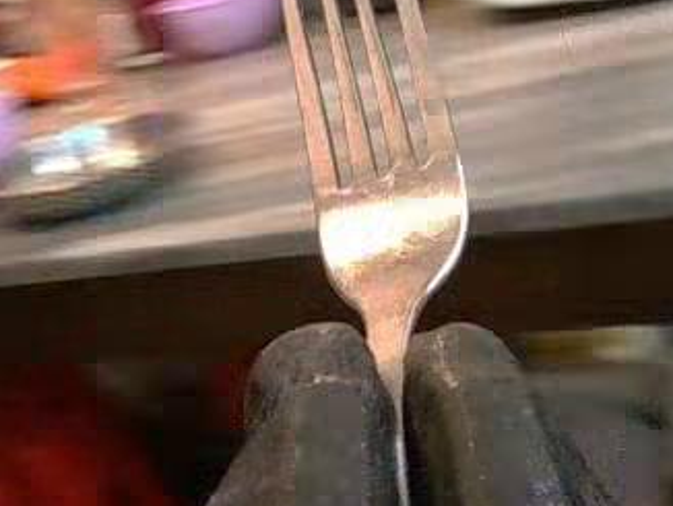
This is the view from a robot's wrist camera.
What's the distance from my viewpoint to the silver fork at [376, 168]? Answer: 12.5 centimetres.
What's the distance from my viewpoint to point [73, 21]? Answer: 104.0 centimetres.
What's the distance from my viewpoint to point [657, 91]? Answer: 52.4 centimetres.
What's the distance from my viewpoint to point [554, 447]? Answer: 7.1 centimetres.
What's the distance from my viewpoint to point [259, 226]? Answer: 46.3 centimetres.
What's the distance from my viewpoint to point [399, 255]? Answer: 11.2 centimetres.
